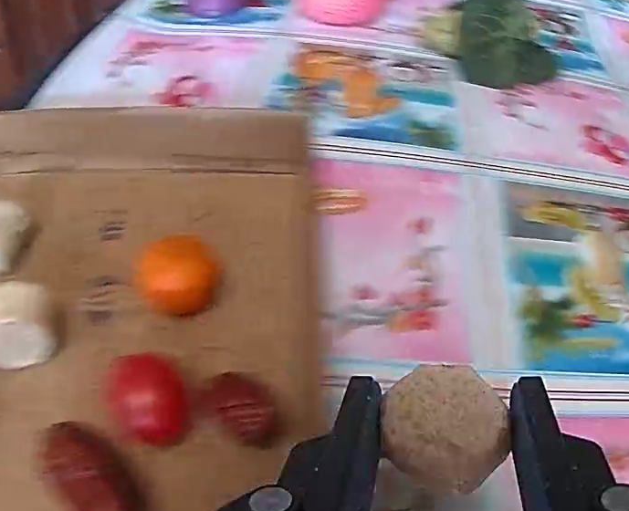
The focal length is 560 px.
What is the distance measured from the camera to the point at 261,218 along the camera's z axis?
0.910ft

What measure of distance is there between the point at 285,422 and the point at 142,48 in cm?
33.0

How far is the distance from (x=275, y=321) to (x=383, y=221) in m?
0.084

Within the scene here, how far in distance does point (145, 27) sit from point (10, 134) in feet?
0.636

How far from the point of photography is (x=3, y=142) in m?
0.288

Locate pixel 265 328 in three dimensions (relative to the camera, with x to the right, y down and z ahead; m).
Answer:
(-0.021, 0.030, 0.233)

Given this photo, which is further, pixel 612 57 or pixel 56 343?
pixel 612 57

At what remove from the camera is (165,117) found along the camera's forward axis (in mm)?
281

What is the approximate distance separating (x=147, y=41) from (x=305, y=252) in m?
0.280

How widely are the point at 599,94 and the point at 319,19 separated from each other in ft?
0.793

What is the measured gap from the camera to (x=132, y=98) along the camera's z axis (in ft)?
1.187

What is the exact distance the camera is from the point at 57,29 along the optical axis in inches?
52.40

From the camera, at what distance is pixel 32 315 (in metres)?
0.202

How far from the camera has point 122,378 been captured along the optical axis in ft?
0.605

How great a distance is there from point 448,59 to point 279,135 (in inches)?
7.93

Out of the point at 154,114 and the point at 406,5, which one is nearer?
the point at 154,114

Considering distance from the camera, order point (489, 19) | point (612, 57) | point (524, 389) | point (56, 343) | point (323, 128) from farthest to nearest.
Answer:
point (612, 57) → point (489, 19) → point (323, 128) → point (56, 343) → point (524, 389)

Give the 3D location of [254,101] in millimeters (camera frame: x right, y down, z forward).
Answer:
(-42, -99, 358)

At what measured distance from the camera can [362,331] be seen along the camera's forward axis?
23.7 cm

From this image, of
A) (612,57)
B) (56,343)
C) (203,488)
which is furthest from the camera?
(612,57)

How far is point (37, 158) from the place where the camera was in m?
0.295

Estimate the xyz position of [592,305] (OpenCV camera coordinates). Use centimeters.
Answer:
(13.3, 2.5, 24.7)
